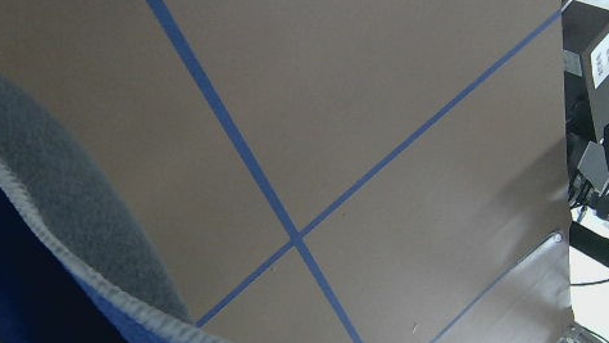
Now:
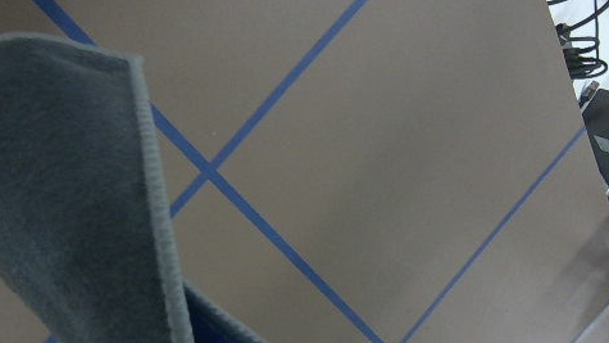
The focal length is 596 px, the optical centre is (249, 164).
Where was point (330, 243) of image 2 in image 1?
[238, 54]
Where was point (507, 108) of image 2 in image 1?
out of view
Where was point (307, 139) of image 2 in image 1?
out of view
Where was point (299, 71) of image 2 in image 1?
out of view
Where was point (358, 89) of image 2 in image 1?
out of view
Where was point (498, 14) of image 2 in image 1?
out of view
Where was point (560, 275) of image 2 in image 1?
[499, 196]
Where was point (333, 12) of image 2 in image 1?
out of view
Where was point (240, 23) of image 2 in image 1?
out of view
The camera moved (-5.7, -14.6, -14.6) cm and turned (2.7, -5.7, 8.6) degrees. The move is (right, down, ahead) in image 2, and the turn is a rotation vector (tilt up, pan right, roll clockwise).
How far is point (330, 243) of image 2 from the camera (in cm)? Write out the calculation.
Match in image 1: (238, 54)
Lens distortion: small
Corrected for the turn = (238, 54) rotated by (-2.7, 5.7, -8.6) degrees = (283, 81)
Shift in y = 81 − 243 = -162 px
Pixels from centre = 81 − 164 = -83 px
Depth = (focal length × move down − pixels from centre × move ahead) / shift = (596 × (-14.6) − (-83) × (-14.6)) / (-162) = (-8701.6 − 1211.8) / (-162) = -9913.4 / (-162) = 61.2 cm
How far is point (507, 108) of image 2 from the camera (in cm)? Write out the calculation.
Match in image 1: out of view, so can't triangulate
Estimated depth ≈ 69.4 cm
